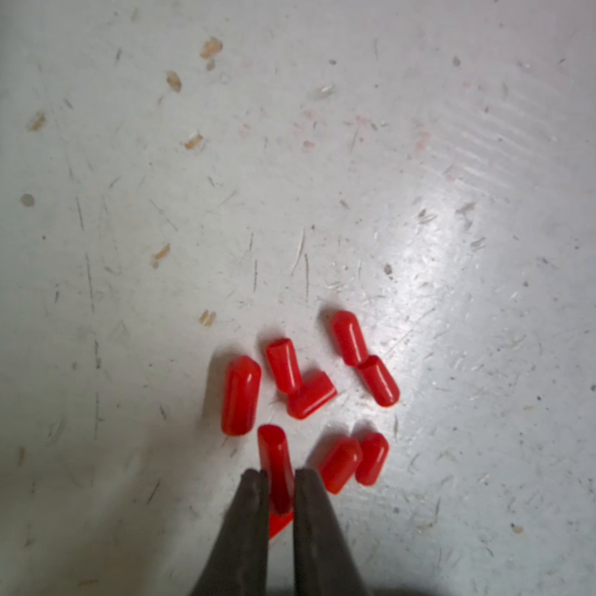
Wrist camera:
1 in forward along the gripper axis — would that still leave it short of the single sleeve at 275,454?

nope

